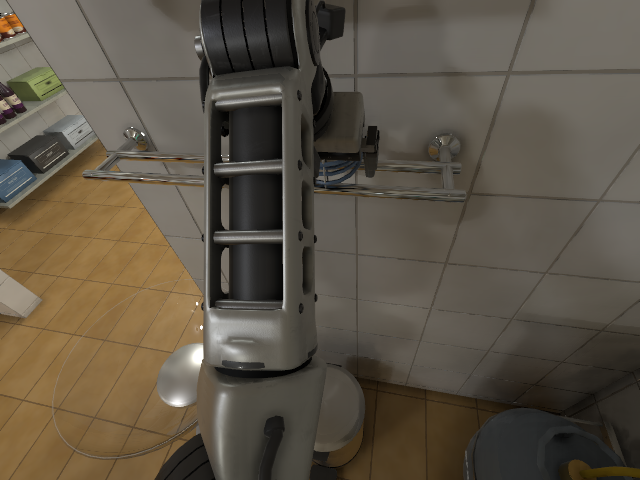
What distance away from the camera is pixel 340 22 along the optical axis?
273mm

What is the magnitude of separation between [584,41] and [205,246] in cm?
48.5

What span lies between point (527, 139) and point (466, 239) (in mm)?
227

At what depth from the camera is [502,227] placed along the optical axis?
595 mm

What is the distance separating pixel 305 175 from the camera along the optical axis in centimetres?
18.3

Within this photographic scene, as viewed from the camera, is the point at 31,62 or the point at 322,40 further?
the point at 31,62

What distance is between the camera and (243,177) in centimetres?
17.4

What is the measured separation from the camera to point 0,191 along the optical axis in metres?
2.208

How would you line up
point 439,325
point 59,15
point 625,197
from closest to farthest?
point 59,15, point 625,197, point 439,325

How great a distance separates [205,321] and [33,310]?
2.243 m

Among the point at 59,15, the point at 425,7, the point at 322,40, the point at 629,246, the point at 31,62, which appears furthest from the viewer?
the point at 31,62

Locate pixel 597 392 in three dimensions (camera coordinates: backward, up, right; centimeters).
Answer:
(-100.8, -49.2, 89.5)

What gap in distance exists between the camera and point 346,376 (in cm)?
99.9

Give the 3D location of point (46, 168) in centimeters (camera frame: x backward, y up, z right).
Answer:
(-248.9, 56.9, -217.8)

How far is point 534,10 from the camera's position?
0.357 meters

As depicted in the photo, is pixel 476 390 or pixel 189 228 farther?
pixel 476 390

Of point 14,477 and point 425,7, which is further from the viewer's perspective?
point 14,477

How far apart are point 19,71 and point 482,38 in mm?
3553

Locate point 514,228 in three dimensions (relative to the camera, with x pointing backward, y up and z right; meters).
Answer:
(-0.591, 0.022, 0.367)

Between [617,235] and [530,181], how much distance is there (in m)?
0.208

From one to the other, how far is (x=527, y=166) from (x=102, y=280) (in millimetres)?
2147

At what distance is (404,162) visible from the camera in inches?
18.34

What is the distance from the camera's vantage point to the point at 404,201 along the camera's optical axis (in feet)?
1.956
